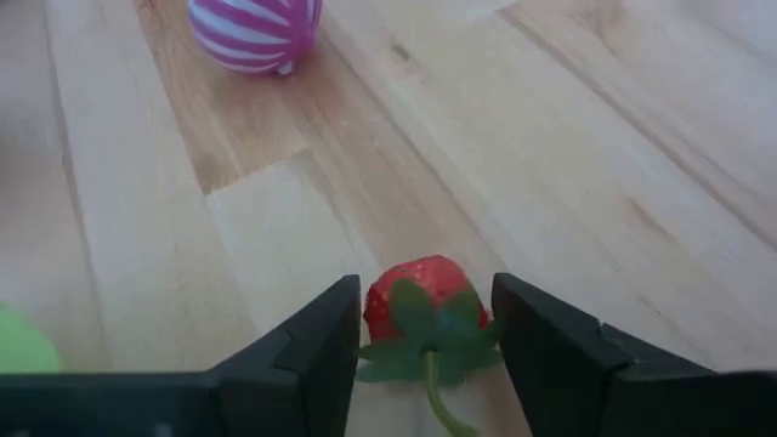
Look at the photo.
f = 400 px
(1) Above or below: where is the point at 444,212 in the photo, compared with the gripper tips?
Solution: above
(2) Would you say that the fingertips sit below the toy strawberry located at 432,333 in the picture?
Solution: no
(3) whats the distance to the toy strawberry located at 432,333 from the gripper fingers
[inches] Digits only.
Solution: 0.6
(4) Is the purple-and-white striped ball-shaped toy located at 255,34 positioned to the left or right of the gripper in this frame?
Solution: left
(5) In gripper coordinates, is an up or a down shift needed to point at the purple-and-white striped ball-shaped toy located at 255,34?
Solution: up
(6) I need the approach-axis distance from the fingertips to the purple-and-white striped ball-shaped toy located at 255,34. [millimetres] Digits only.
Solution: 68
